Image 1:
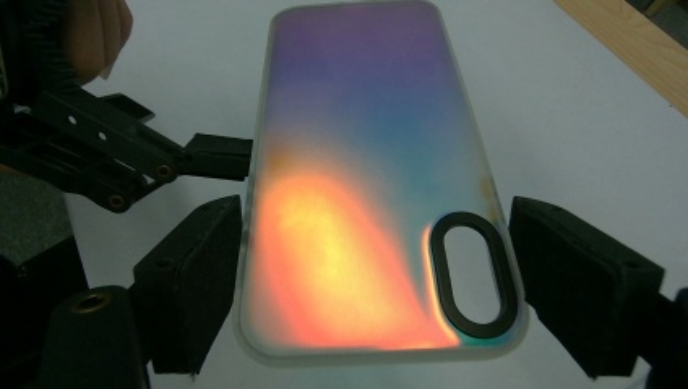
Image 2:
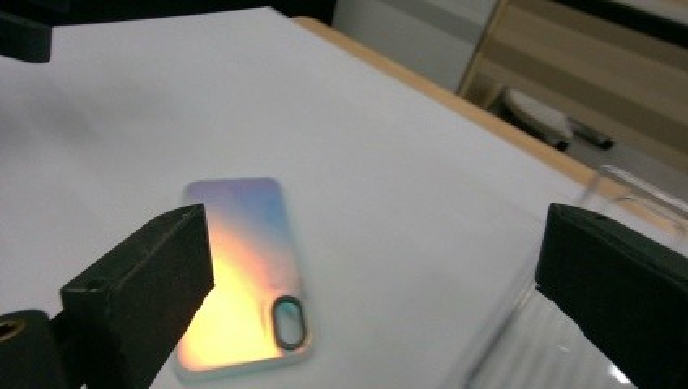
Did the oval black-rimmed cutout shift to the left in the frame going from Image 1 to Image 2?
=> yes
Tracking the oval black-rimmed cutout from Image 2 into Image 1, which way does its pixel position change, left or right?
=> right
